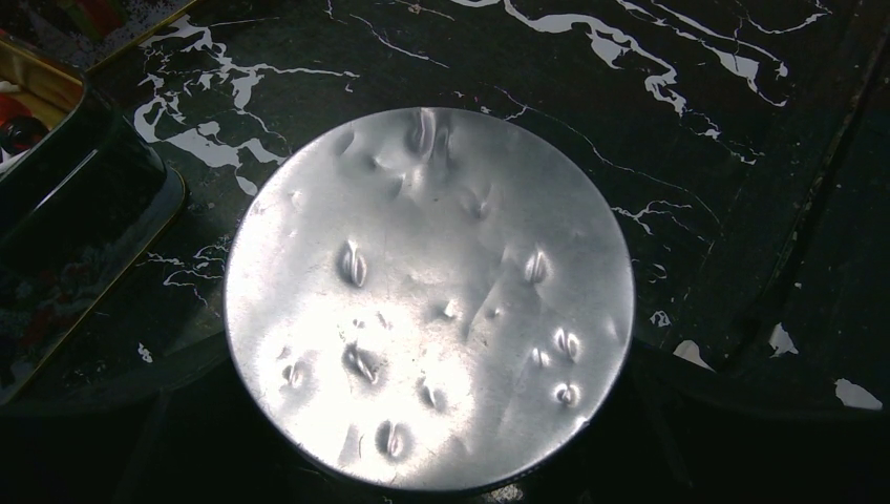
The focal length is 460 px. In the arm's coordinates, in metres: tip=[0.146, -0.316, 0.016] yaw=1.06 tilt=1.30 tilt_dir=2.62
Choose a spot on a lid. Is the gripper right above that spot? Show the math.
Lid: pixel (430, 278)
Going straight down, the gripper lands at: (429, 310)
Gap right in the image ~ -0.002 m
Gap up in the image ~ -0.014 m (measured in the arm's xy plane; from this camera angle, the point appears above the landing spot)
Image right, in the arm's axes = (cos(yaw), sin(yaw)) = (cos(1.06), sin(1.06)) = (0.489, 0.872)
Image up, in the arm's axes = (-sin(yaw), cos(yaw)) = (-0.872, 0.489)
Move = gap right * image right + gap up * image up = -0.002 * (0.489, 0.872) + (-0.014) * (-0.872, 0.489) = (0.011, -0.009) m
Target = tip + move = (0.146, -0.316) + (0.011, -0.009) = (0.157, -0.325) m
Distance to move = sqrt(0.011**2 + (-0.009)**2) = 0.014 m
Lined up (within 0.02 m)? 0.014 < 0.02, so yes
